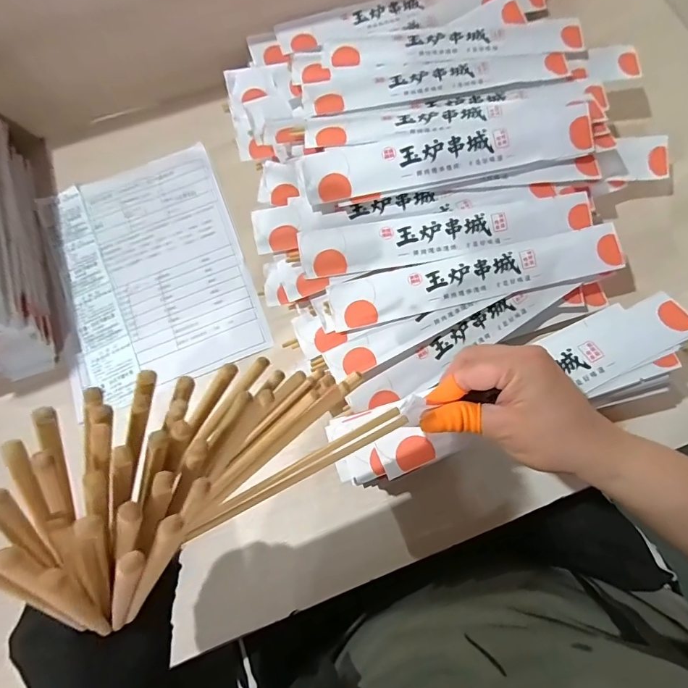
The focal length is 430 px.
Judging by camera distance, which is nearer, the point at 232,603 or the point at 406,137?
the point at 232,603

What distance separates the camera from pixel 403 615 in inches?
13.72

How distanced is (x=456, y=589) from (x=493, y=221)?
32.8cm

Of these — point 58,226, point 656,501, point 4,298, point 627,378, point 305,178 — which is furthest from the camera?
point 58,226

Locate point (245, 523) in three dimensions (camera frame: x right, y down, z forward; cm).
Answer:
(-8.8, 16.7, 40.1)

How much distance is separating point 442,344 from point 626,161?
28.3 centimetres

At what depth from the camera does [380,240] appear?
1.324 ft

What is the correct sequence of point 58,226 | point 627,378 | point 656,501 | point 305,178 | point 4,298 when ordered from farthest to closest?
point 58,226 > point 4,298 > point 305,178 > point 627,378 > point 656,501

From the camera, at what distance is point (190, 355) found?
1.527 feet

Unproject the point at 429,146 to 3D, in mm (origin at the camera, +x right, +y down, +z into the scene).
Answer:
(83, -185, 403)

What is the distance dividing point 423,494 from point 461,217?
26.1 cm

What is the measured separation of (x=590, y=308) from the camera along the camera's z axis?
15.88 inches

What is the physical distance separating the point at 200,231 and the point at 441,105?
0.30 meters

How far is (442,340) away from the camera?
39.4cm

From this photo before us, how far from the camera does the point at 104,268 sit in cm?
51.9

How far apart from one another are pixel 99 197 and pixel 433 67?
1.360ft

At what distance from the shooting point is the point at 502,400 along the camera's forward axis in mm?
272

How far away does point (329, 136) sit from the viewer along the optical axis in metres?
0.44

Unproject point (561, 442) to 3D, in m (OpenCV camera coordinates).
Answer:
(0.139, 0.063, 0.254)

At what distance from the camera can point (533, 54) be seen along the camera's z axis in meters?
0.45

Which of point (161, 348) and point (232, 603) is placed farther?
point (161, 348)

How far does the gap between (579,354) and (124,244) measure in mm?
494

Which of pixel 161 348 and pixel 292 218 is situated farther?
pixel 161 348
